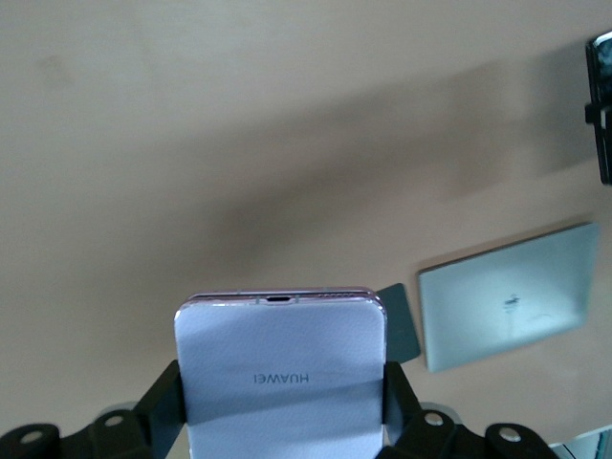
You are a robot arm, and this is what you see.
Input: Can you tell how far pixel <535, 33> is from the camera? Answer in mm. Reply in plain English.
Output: In this image, the depth of pixel <535, 33> is roughly 453 millimetres.
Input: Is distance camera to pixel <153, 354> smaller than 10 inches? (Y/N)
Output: N.
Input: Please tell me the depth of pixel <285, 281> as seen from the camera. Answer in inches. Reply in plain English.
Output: Pixel <285, 281> lies at roughly 20.9 inches from the camera.
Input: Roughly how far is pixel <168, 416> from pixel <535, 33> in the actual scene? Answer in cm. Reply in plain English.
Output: The distance separating pixel <168, 416> and pixel <535, 33> is roughly 55.6 centimetres.
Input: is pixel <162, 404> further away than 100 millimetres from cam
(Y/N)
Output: Y.
